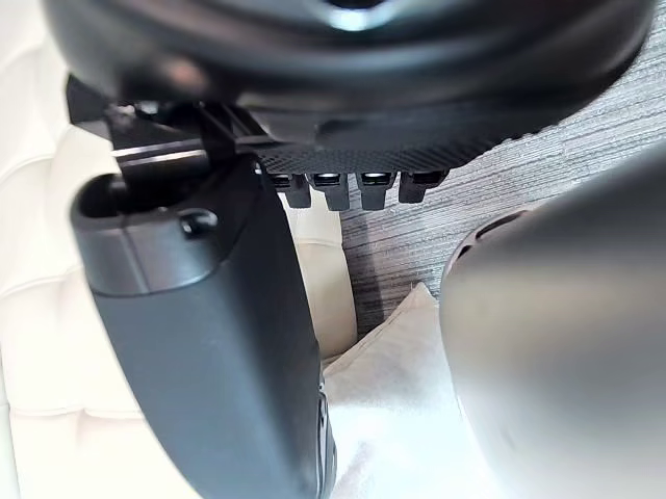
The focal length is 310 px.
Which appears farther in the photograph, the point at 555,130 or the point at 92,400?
the point at 555,130

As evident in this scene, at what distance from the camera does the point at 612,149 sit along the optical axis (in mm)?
477

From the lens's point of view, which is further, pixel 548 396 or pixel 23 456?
pixel 23 456

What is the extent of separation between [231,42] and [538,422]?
9.2 cm

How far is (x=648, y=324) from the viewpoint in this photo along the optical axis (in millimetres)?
74

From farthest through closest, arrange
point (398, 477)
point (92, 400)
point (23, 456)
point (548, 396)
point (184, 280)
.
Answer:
point (23, 456) > point (92, 400) > point (398, 477) > point (548, 396) > point (184, 280)

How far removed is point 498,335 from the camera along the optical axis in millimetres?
77

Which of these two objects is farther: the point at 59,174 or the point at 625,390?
the point at 59,174

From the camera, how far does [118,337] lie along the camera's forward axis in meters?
0.048

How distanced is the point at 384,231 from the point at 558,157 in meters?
0.314

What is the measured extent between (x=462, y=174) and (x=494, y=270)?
1.797ft

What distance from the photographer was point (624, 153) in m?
0.470

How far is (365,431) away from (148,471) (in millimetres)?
238

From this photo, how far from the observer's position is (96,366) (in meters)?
0.367

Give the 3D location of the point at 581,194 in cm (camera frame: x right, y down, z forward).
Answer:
(8.4, -2.0, 10.8)

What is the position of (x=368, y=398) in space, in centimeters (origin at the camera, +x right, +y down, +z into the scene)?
(2.9, 14.4, 31.1)

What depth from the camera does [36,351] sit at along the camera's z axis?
1.404 ft

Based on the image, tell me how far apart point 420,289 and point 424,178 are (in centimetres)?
50.2

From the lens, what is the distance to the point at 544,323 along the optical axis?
66 millimetres

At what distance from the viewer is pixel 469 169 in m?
0.569

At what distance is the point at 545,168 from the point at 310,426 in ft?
1.938

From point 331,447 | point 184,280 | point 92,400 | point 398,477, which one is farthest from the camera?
point 92,400

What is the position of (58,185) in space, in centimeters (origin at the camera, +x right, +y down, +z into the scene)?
(-37.9, -9.2, 41.9)
